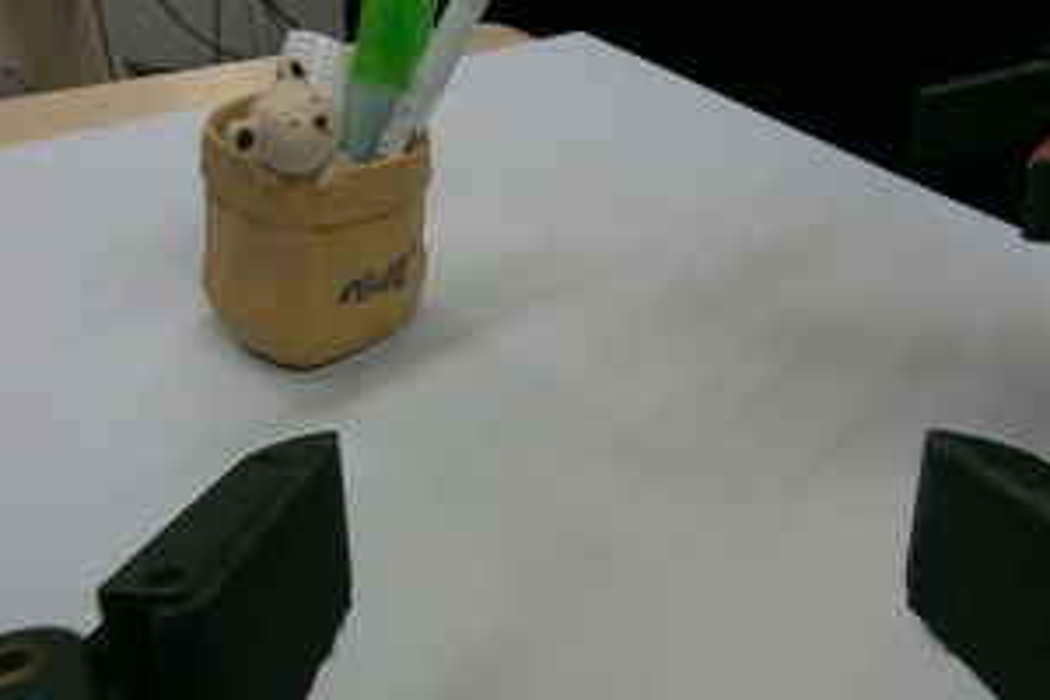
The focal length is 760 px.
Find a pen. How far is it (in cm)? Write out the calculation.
Location: (404, 43)
Edges: (353, 72), (408, 83)
Apparent size = sqrt((408 - 353)^2 + (83 - 72)^2) = 56 px
Actual size: about 2.0 cm
Depth = focal length * actual size / apparent size = 760 * 2.0 / 56 = 27.1 cm
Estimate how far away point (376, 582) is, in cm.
22.5
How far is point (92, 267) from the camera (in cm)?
30.5
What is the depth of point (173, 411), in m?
0.26
